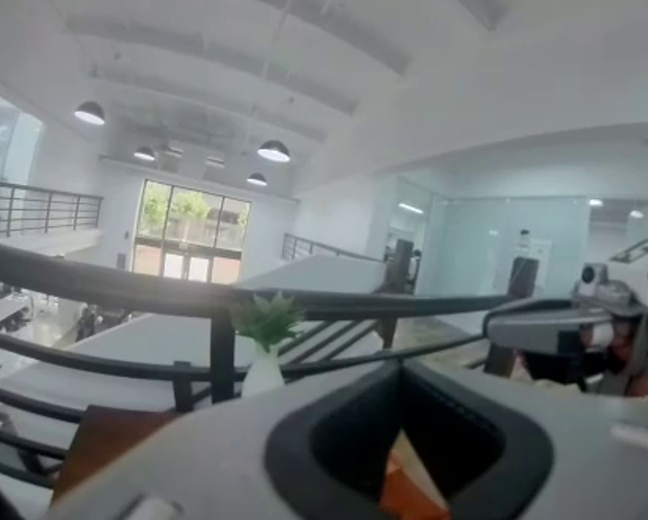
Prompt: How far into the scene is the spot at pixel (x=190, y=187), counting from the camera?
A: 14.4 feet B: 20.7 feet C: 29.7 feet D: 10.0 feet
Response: B: 20.7 feet

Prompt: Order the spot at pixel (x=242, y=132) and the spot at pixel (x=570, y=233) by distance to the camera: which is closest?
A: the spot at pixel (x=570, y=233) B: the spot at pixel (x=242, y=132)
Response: A: the spot at pixel (x=570, y=233)

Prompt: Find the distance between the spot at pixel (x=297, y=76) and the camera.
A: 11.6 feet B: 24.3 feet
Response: A: 11.6 feet

